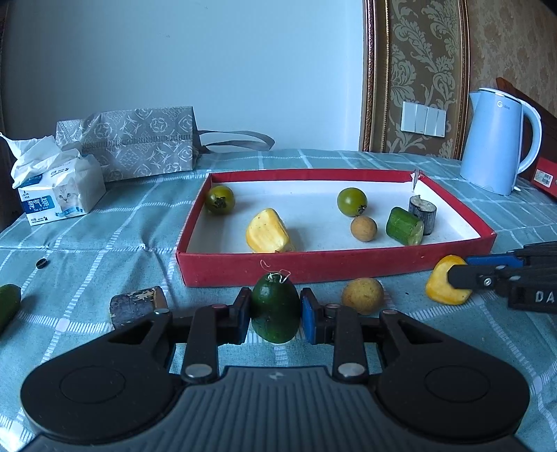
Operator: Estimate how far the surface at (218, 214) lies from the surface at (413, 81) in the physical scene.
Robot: It's about 0.683 metres.
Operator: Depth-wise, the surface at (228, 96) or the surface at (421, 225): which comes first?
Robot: The surface at (421, 225) sits closer.
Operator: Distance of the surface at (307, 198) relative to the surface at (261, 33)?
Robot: approx 0.557 metres
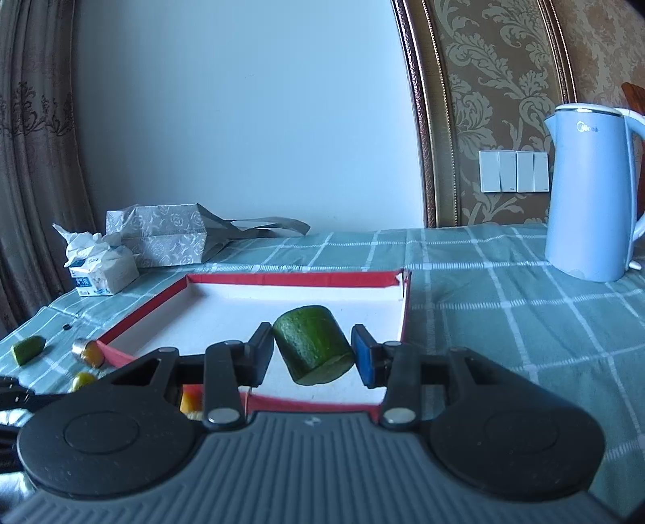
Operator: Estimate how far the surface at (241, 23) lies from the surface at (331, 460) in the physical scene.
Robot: It's about 0.925 metres.
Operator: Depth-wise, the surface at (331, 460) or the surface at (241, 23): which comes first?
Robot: The surface at (331, 460) sits closer.
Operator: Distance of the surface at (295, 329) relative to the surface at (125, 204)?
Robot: approx 1.121 metres
